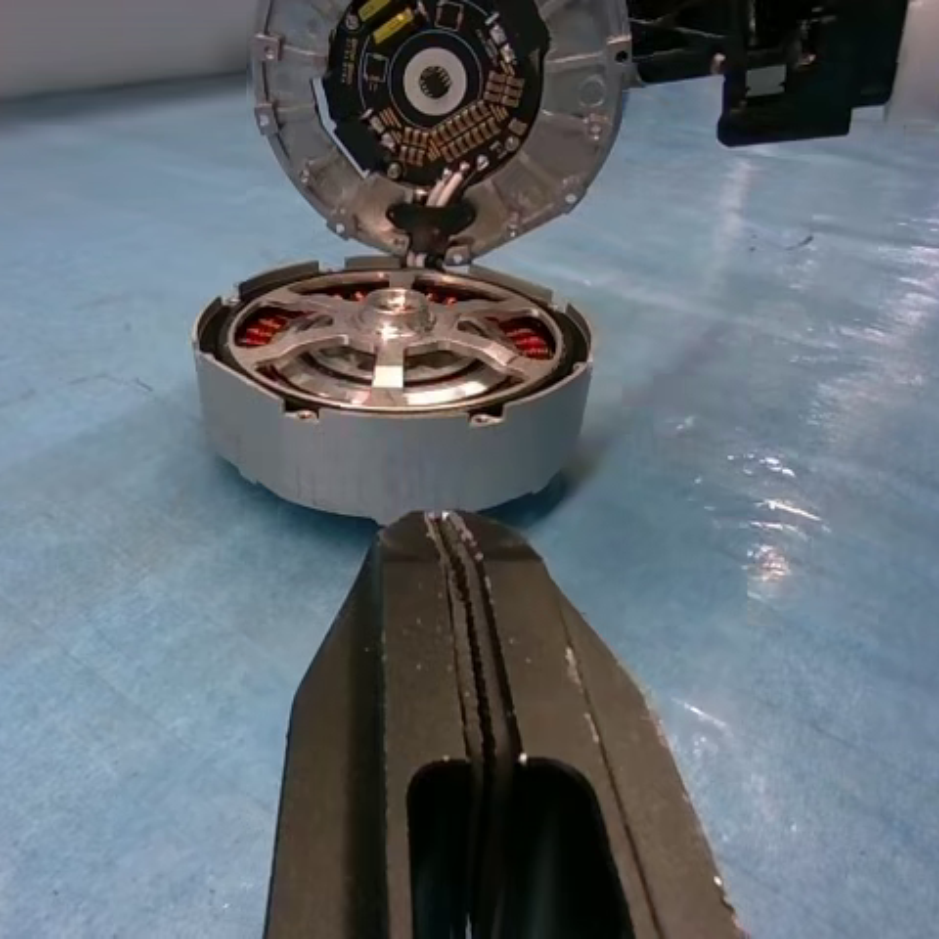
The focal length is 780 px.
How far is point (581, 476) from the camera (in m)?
0.202
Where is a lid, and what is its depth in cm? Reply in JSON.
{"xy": [439, 126], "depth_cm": 17.6}
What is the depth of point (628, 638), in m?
0.157
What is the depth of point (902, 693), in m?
0.147
